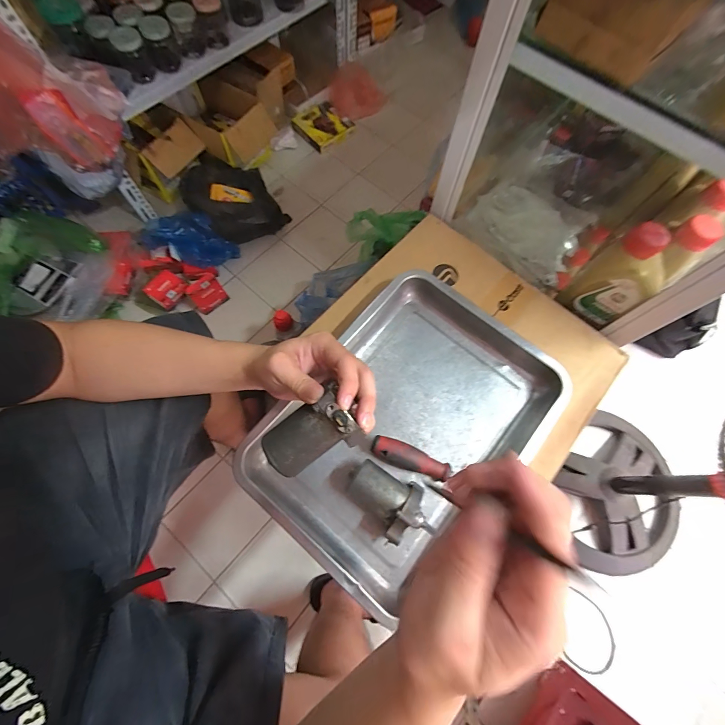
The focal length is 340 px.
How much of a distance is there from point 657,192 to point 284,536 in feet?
3.394

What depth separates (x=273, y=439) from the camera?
0.311m

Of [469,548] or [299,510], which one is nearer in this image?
[469,548]

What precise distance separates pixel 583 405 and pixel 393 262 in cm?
36.5

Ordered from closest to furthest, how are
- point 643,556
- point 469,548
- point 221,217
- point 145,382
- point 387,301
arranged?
1. point 469,548
2. point 145,382
3. point 387,301
4. point 643,556
5. point 221,217

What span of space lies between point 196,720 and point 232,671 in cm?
4.8

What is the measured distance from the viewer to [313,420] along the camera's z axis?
0.303 meters

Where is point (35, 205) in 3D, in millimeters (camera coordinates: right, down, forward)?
(-1067, -512, 1101)

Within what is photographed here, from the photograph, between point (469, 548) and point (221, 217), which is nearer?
point (469, 548)

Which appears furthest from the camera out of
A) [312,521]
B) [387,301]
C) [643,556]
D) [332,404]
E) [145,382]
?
[643,556]

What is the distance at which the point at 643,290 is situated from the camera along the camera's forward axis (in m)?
0.468

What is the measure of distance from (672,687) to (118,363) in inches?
59.61

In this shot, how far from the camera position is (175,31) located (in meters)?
0.881

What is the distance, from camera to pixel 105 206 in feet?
3.725

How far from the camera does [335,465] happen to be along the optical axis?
1.512 ft

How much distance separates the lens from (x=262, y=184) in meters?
1.106

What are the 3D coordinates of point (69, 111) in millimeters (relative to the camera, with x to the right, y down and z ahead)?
(-641, -548, 737)

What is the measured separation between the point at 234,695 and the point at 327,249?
1073 millimetres

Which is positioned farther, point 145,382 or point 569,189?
point 569,189

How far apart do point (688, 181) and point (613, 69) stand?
14.13 inches

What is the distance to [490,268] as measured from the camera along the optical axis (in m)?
0.569

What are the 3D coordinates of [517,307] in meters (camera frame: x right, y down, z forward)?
(0.251, -0.088, 0.546)

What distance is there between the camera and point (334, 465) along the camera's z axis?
1.509 feet
